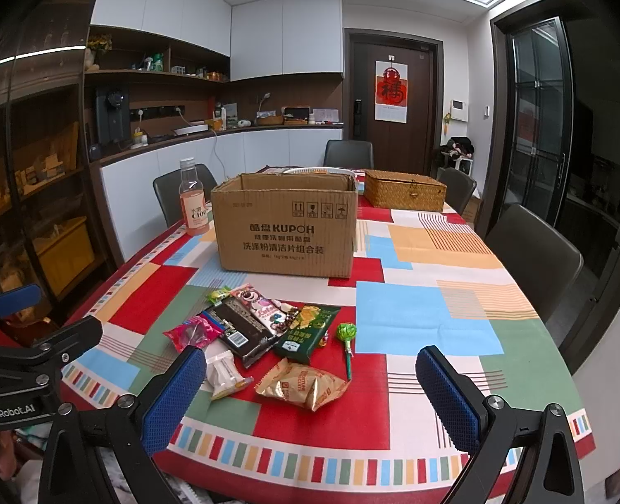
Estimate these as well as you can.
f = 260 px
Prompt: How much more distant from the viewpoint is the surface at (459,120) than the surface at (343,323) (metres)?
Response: It's 1.653 m farther away.

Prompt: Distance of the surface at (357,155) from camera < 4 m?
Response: yes

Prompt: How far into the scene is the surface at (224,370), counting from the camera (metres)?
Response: Depth: 0.237 m.

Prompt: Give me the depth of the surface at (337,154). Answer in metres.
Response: Looks like 1.894 m.

